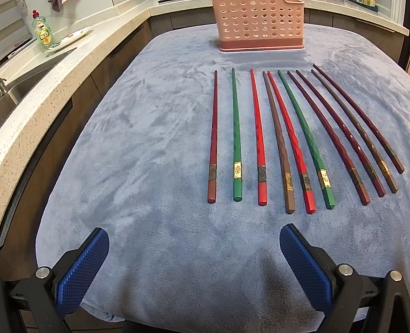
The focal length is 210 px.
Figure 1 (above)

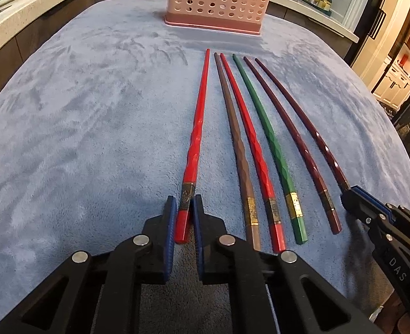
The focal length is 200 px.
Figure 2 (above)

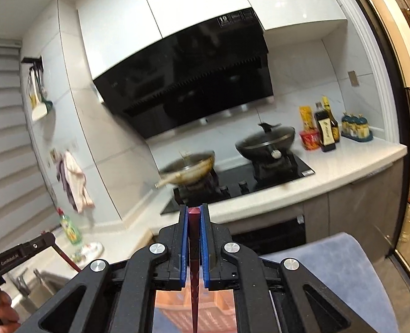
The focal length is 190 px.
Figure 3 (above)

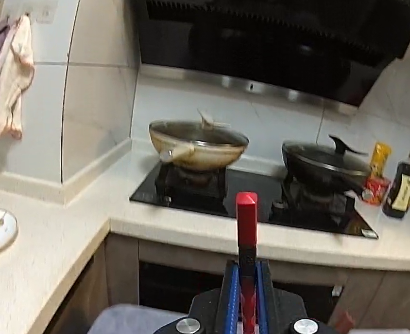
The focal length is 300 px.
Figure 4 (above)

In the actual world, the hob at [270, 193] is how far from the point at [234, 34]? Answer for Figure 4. The real-world distance between the hob at [270, 193] and the point at [234, 34] is approximately 57.7 centimeters.
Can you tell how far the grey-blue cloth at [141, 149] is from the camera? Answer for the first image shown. The distance between the lens and the grey-blue cloth at [141, 149] is 24.1 centimeters.
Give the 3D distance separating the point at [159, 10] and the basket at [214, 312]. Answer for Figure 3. As the crow flies, the point at [159, 10] to the basket at [214, 312] is 115.4 centimeters.
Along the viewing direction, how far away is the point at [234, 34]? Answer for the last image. The depth of the point at [234, 34] is 97.7 centimeters.
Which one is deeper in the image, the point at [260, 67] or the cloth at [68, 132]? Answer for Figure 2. Comparing how far the cloth at [68, 132] and the point at [260, 67] are from the camera, the farther is the point at [260, 67].
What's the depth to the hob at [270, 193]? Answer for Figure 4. The z-distance from the camera to the hob at [270, 193] is 103.8 centimeters.
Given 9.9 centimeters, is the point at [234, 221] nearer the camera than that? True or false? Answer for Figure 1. False
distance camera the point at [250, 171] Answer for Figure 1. As far as I can tell, the point at [250, 171] is 20.2 centimeters from the camera.
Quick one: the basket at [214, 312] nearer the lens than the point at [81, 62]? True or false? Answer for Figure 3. True
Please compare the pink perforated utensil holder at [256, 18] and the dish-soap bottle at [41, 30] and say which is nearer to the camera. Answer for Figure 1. In the depth comparison of the pink perforated utensil holder at [256, 18] and the dish-soap bottle at [41, 30], the closer one is the pink perforated utensil holder.
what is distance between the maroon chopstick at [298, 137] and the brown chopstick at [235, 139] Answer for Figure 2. In the real scene, the maroon chopstick at [298, 137] and the brown chopstick at [235, 139] are separated by 6.8 centimeters, point to point.
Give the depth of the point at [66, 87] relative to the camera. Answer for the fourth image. The depth of the point at [66, 87] is 65.8 centimeters.
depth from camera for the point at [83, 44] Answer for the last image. The point at [83, 44] has a depth from the camera of 68.1 centimeters.
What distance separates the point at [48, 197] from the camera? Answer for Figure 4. The point at [48, 197] has a depth from the camera of 72.5 centimeters.
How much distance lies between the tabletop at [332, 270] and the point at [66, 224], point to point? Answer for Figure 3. From the tabletop at [332, 270] to the point at [66, 224] it is 117.3 centimeters.
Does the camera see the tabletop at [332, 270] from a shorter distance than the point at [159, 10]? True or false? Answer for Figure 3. True
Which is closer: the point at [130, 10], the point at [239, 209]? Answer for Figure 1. Of the point at [130, 10] and the point at [239, 209], nearest the camera position is the point at [239, 209].
